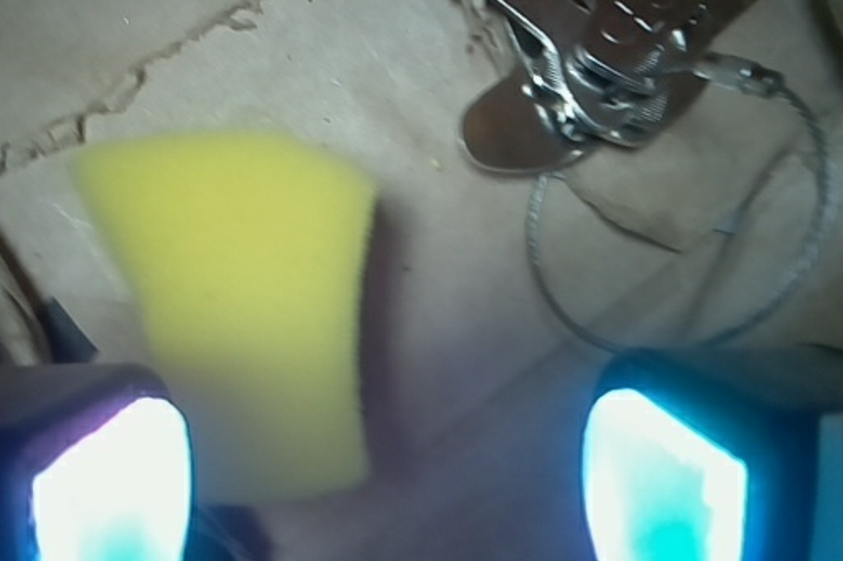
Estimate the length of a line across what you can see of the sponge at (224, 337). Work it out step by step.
Real span ≈ 5.4 cm
Opposite edges: (224, 134), (224, 502)
Span in pixels = 502 - 134 = 368 px
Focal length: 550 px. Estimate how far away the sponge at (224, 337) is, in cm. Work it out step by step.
Distance = focal length * real span / span in pixels = 550 * 5.4 / 368 = 8.1 cm
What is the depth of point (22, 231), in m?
0.10
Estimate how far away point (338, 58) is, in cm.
10.8
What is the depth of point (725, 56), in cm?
10.2
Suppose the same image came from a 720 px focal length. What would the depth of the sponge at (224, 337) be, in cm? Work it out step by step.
Distance = focal length * real span / span in pixels = 720 * 5.4 / 368 = 10.6 cm
